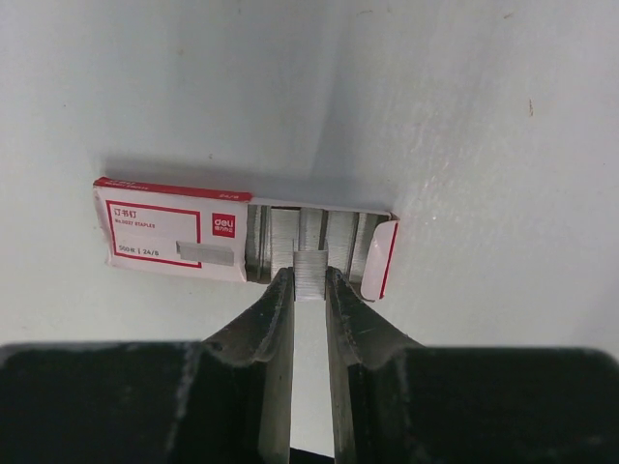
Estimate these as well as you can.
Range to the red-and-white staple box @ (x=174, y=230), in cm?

16.1cm.

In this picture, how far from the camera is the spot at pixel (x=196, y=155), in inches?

6.2in.

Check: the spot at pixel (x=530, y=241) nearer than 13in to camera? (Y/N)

Y.

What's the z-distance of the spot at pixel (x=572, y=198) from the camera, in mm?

149mm.

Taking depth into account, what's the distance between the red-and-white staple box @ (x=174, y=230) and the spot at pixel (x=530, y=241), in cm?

15.0cm.

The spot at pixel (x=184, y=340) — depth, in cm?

19.7cm.

